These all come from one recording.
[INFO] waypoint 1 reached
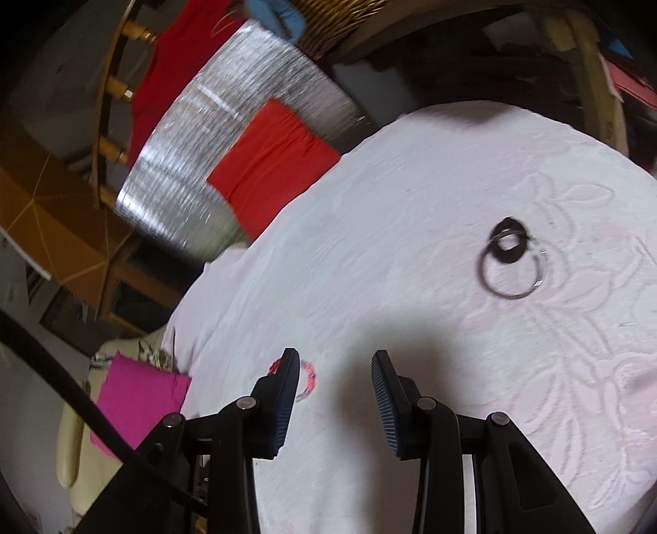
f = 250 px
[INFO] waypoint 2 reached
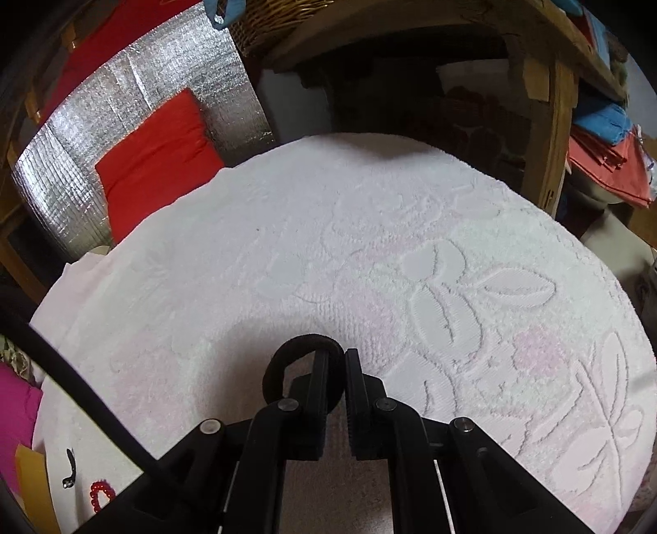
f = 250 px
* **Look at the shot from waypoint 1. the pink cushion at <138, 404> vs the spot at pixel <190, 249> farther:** spot at pixel <190, 249>
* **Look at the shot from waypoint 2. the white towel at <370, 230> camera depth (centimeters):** 22.5
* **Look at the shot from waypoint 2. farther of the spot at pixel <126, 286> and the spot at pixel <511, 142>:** spot at pixel <511, 142>
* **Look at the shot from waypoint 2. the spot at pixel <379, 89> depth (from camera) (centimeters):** 58.6
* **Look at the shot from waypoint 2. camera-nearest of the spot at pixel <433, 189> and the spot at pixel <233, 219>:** spot at pixel <433, 189>
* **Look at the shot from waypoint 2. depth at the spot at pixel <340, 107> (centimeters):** 75.0
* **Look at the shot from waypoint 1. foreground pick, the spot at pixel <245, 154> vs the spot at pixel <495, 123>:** spot at pixel <495, 123>
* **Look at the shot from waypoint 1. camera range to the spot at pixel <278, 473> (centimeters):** 24.5
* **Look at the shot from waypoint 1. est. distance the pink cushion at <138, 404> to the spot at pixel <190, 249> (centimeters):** 75.3
